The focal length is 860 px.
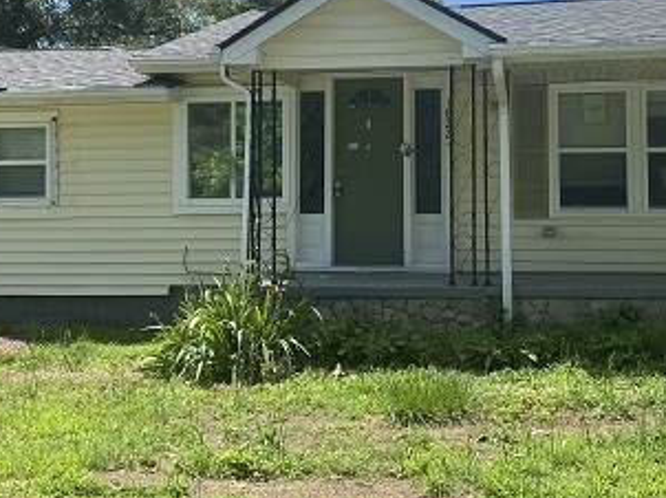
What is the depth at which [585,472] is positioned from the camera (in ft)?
14.7

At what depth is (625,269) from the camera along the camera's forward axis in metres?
9.11

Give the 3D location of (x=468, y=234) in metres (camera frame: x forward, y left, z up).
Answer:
(9.43, -1.49, 0.16)

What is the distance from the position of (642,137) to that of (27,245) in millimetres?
7181

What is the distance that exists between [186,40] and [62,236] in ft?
8.87

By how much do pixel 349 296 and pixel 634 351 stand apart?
2.70m

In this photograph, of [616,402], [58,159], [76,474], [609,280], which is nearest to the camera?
[76,474]

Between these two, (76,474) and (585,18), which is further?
(585,18)

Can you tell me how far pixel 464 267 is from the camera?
950 centimetres

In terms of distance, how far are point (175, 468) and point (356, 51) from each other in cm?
454

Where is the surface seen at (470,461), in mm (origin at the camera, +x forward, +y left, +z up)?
(4722, -745, -1127)

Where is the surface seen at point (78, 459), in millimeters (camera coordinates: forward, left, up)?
(5084, 1379, -1135)

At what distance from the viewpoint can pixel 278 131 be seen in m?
9.90

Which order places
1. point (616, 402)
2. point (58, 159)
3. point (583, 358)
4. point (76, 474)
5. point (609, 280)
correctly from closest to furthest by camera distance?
point (76, 474) < point (616, 402) < point (583, 358) < point (609, 280) < point (58, 159)

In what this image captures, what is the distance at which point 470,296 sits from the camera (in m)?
8.26

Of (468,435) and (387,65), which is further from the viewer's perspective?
(387,65)

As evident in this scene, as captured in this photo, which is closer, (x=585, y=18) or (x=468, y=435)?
(x=468, y=435)

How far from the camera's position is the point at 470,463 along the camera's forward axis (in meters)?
4.68

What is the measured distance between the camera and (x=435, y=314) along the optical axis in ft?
27.4

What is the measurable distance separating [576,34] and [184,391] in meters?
4.84

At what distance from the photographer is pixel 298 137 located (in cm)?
978

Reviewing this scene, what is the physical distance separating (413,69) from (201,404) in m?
4.27

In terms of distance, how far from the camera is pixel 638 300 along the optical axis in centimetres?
785
